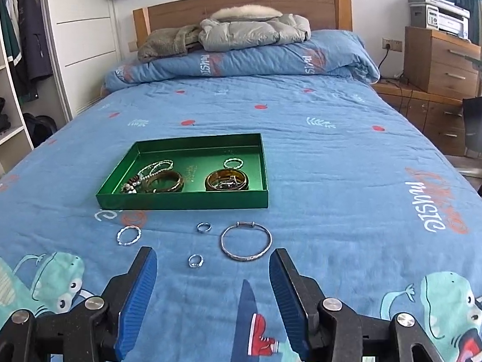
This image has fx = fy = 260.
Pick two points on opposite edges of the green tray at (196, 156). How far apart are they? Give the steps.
Real size ≈ 30.9 cm
Edges: (109, 176), (265, 170)
Apparent size = √((265 - 109)² + (176 - 170)²) = 156 px
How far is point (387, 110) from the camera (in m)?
0.782
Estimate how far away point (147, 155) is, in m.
0.607
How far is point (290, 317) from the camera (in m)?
0.081
